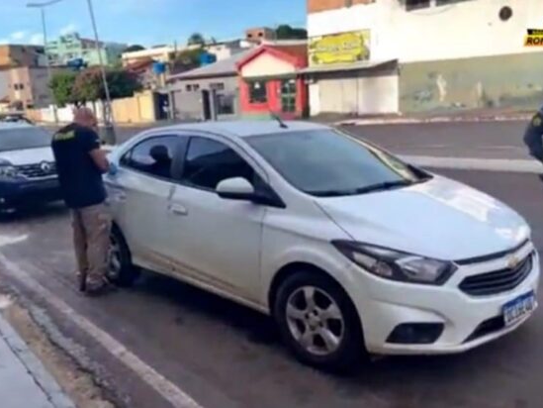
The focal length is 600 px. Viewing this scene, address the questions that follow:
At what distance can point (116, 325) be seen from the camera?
4.98 metres

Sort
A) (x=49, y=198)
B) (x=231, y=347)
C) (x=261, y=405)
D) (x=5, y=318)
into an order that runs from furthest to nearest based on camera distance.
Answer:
(x=49, y=198) → (x=5, y=318) → (x=231, y=347) → (x=261, y=405)

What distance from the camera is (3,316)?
5323mm

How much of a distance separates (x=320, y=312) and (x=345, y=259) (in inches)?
17.2

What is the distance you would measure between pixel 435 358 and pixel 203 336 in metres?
1.73

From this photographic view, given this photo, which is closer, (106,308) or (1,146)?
(106,308)

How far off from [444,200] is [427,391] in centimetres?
129

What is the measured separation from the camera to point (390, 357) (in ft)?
13.4

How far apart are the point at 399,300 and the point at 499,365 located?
963mm

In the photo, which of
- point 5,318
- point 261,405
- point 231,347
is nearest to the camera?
point 261,405

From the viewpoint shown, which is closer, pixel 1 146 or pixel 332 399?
pixel 332 399

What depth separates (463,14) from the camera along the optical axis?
3160 cm

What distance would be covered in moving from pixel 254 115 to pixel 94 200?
3627 centimetres

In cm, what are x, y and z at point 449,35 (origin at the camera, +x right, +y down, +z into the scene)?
(948, -898, 3225)

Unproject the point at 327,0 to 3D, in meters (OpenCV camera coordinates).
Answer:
(3.58, -12.93, 38.36)

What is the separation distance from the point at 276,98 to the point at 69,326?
36208mm

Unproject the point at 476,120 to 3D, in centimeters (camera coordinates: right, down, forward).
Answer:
(915, -374, 2708)

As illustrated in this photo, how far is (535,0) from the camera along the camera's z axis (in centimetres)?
2896

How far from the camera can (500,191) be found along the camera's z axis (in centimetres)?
977

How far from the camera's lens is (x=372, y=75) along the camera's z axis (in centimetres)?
3546

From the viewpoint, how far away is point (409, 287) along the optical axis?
3.47 meters

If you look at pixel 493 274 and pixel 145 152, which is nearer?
pixel 493 274

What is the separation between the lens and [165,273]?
209 inches
